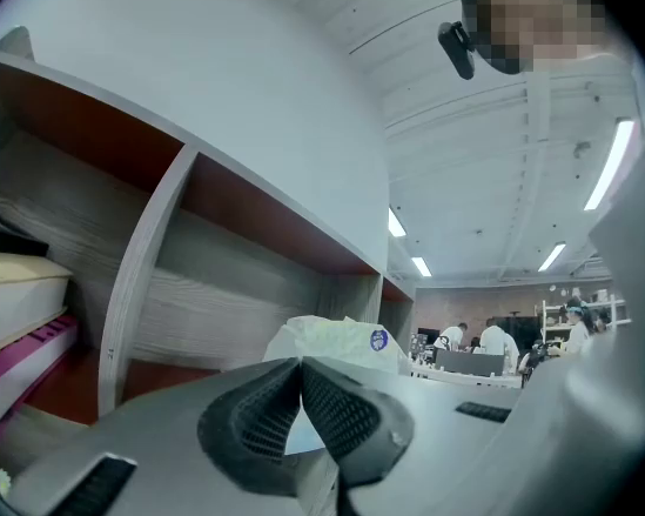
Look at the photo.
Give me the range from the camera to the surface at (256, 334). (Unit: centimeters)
25.9 centimeters
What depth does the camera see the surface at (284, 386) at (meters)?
0.083 meters
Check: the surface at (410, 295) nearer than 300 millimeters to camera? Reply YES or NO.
NO
